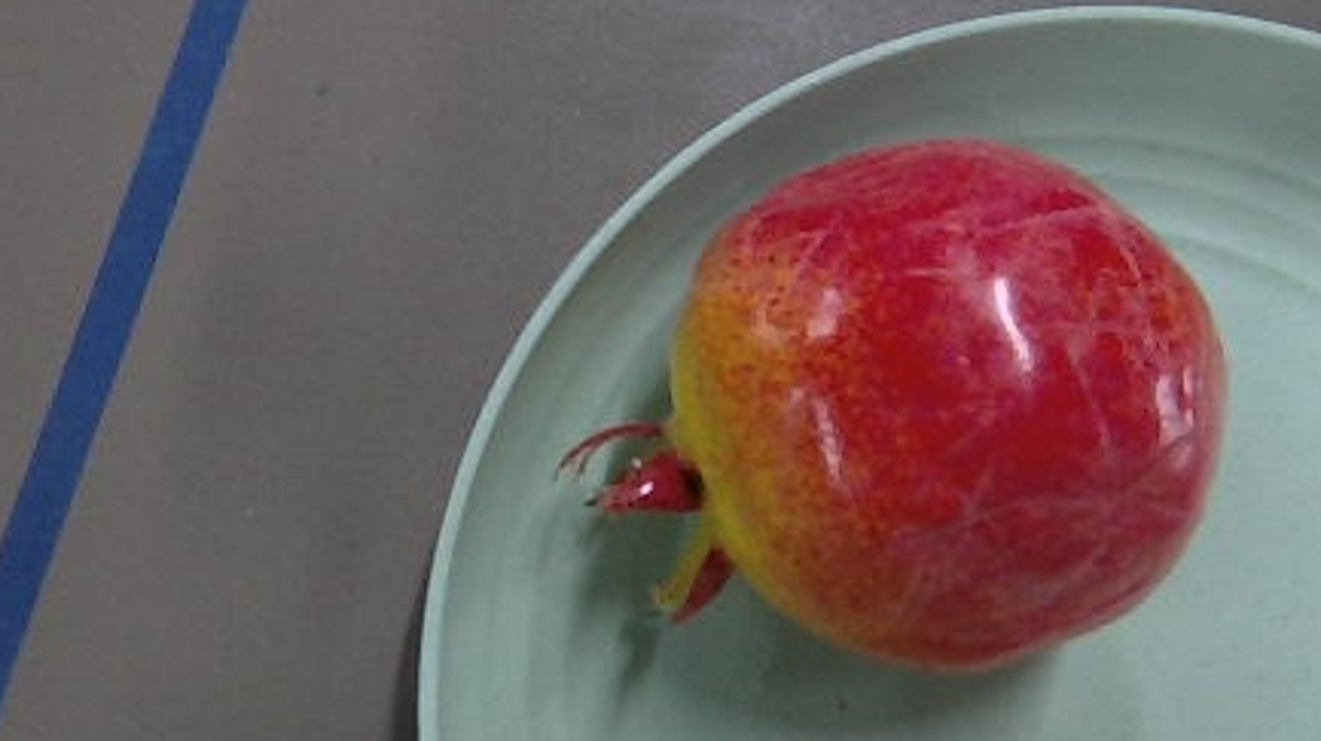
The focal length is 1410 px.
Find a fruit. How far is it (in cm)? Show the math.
Location: (950, 370)
Endpoints: (695, 275), (1155, 581)
Span in the image = sqrt((1155 - 695)^2 + (581 - 275)^2) = 552 px
True span: about 7.6 cm
Distance from the camera = focal length * true span / span in the image = 1410 * 7.6 / 552 = 19.4 cm
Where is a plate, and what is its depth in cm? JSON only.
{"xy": [1270, 721], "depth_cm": 23.4}
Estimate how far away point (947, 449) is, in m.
0.18
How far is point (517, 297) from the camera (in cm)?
26.0
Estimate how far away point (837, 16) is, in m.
0.27
